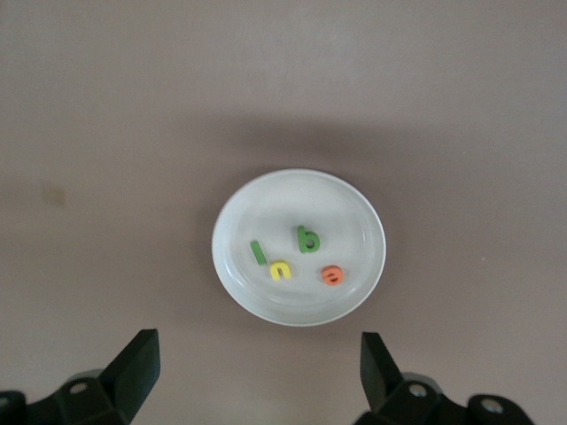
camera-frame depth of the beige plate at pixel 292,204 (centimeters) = 39
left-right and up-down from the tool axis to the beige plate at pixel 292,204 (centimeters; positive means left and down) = -2, -4
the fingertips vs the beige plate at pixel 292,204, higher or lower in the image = lower
